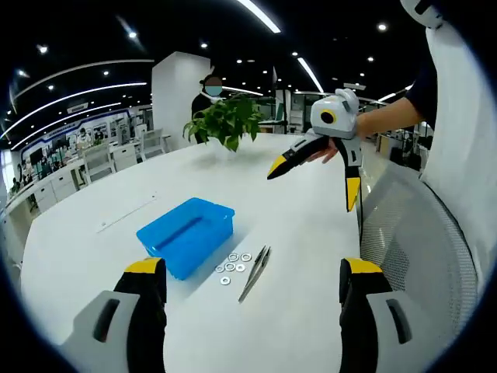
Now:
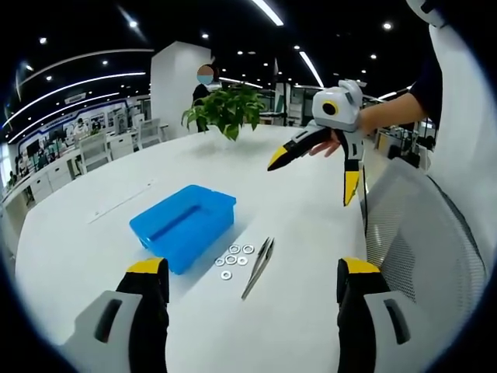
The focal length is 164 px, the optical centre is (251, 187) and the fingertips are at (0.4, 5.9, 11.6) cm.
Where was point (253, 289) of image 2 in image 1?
[249, 293]
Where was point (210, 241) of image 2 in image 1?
[211, 250]
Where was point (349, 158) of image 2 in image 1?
[349, 164]
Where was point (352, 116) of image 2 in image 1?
[350, 123]
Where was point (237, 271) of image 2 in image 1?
[235, 277]
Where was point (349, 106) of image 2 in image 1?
[346, 114]
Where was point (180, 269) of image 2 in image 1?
[183, 275]
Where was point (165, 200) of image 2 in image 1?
[169, 212]
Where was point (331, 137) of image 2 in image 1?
[329, 144]
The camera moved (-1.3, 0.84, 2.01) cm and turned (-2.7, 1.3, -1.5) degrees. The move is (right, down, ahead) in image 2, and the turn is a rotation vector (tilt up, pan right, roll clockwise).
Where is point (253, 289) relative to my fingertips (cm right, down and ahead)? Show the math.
Match in image 1: (249, 293)
Lens distortion: large, but it has little effect on this depth
Corrected for the turn = (249, 293) rotated by (2.7, -1.3, 1.5) degrees = (243, 282)
Disparity in x = 243 − 253 = -10 px
Pixels from centre = 243 − 251 = -8 px
Depth = (focal length × move right − pixels from centre × move ahead) / disparity = (164 × (-1.3) − (-8) × 2.01) / (-10) = (-213.2 − (-16.08)) / (-10) = -197.12 / (-10) = 19.7 cm
Right of the camera ≈ 0.2 cm
Down from the camera ≈ 14.3 cm
Offset = (right, down, depth) − fingertips = (0.2, 14.3, 19.7) − (0.4, 5.9, 11.6) = (-0.2, 8.4, 8.1) cm
Between the fingers? no
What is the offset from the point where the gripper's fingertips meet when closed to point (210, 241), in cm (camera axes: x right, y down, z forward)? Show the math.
Match in image 1: (211, 250)
Lens distortion: small
Corrected for the turn = (211, 250) rotated by (2.7, -1.3, 1.5) degrees = (206, 241)
Disparity in x = 206 − 210 = -4 px, too small to triangulate
Depth by eye ≈ 25.6 cm
Right of the camera ≈ -7.0 cm
Down from the camera ≈ 9.0 cm
Offset = (right, down, depth) − fingertips = (-7.0, 9.0, 25.6) − (0.4, 5.9, 11.6) = (-7.4, 3.1, 14.0) cm
Between the fingers? no
